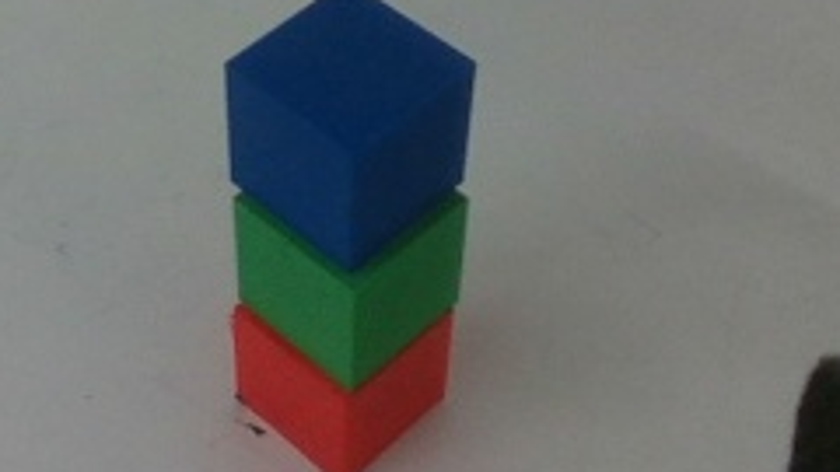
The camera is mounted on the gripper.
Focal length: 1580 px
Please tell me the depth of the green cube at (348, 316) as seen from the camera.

44.9cm

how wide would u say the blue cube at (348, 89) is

6.9cm

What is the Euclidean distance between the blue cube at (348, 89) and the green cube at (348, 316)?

7.0cm

